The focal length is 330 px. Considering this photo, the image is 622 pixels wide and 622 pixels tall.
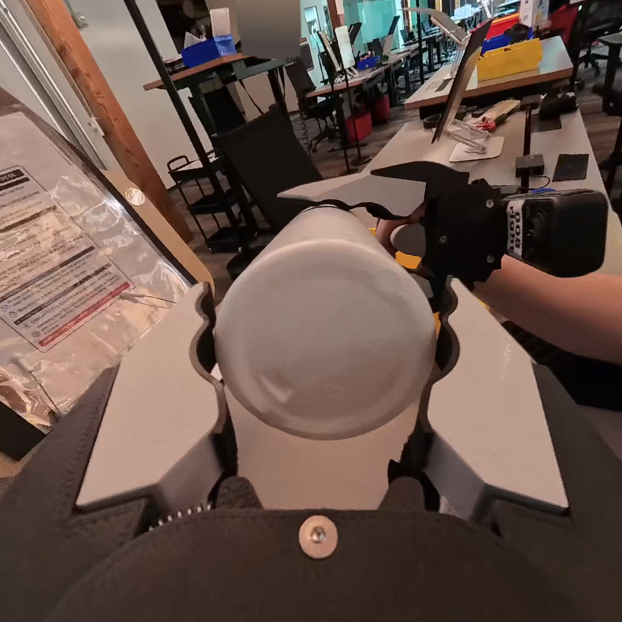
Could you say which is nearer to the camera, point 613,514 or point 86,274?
point 613,514

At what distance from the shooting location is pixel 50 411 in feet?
1.226

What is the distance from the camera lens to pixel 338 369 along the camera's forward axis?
0.352 feet

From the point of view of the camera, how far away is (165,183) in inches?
196.54

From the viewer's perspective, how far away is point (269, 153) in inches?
45.54

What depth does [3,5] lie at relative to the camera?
3314 mm

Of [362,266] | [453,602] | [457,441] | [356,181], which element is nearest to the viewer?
[453,602]

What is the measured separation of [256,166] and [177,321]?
3.620ft

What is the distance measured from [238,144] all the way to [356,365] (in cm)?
111.1

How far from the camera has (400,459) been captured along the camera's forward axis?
1.247 ft

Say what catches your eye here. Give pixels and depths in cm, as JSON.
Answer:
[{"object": "bright metal screw", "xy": [317, 536], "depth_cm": 5.3}]

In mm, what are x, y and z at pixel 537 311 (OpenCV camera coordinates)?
(244, -1, 340)

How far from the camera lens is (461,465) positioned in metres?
0.062

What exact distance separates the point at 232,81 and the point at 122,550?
2746 mm

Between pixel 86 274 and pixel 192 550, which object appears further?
pixel 86 274

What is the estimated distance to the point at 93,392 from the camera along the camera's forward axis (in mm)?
83

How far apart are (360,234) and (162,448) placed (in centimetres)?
9.2

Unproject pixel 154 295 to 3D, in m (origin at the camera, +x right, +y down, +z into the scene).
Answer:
(-0.214, -0.023, 0.471)
